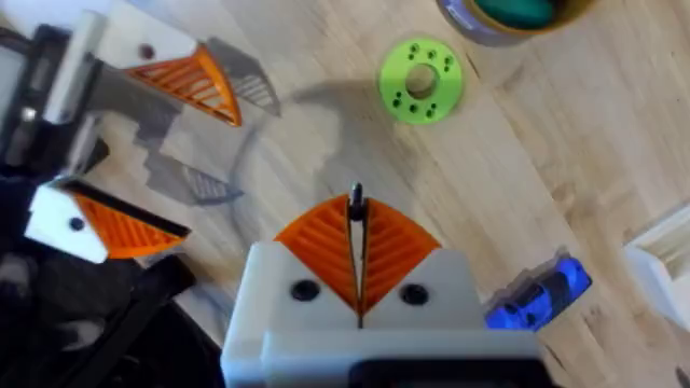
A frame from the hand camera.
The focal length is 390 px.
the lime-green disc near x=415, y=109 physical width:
90 mm.
